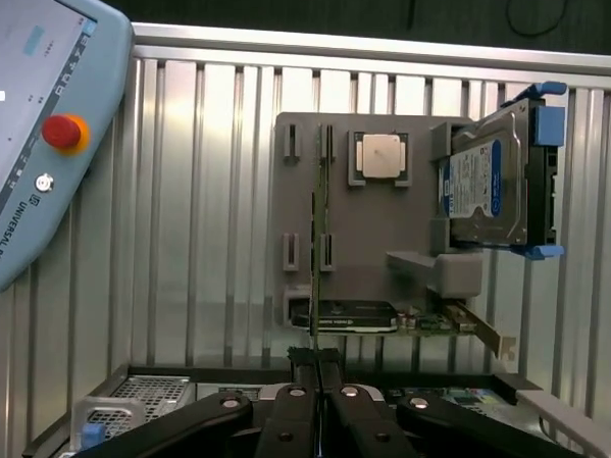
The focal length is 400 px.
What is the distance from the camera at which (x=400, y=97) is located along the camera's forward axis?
42.5 centimetres

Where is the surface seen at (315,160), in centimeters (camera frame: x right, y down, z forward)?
(1.0, -6.9, 41.1)

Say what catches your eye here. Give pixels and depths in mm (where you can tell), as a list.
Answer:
- ram (316,250)
- teach pendant (34,139): 366 mm
- holder (380,224): 416 mm

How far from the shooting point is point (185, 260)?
16.11 inches

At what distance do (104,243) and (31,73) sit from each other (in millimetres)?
171

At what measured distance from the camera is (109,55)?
366 mm

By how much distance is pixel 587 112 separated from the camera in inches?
17.40

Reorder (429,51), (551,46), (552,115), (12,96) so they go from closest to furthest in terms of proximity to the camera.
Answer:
(552,115), (12,96), (429,51), (551,46)

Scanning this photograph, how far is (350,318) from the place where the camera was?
0.342 m

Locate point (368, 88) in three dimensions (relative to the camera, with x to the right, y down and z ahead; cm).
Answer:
(6.6, -14.8, 42.4)

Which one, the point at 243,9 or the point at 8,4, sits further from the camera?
the point at 243,9

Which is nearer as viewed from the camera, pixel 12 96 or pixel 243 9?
pixel 12 96

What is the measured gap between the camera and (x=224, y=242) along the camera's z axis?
41.3cm

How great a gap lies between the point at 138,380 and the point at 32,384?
0.114 metres

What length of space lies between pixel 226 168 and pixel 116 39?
0.506 feet

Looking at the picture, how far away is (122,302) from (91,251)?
61 mm

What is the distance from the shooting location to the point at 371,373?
0.416 metres

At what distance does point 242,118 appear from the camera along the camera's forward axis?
0.415 m
